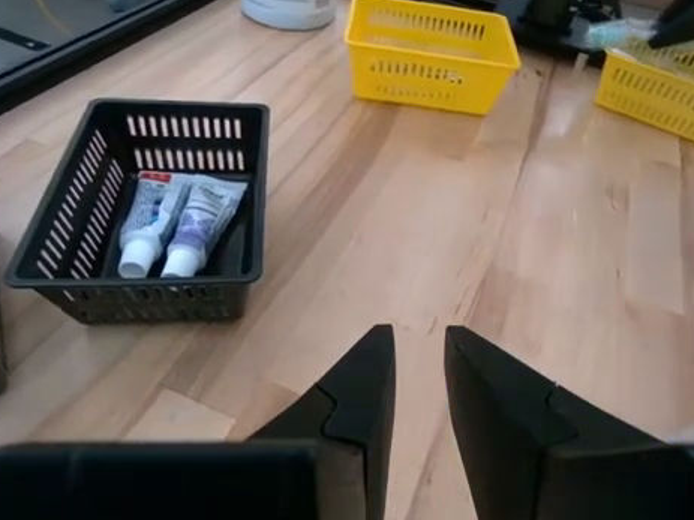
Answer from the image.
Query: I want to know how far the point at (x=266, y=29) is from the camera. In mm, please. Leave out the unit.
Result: 534
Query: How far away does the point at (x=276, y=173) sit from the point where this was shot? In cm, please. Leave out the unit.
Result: 37.2
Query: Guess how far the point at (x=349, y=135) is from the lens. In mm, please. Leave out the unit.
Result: 414
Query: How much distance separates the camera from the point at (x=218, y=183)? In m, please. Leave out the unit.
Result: 0.338
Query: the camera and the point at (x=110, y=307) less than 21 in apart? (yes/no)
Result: Yes
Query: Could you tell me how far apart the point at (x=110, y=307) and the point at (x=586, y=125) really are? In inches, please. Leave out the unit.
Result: 17.4
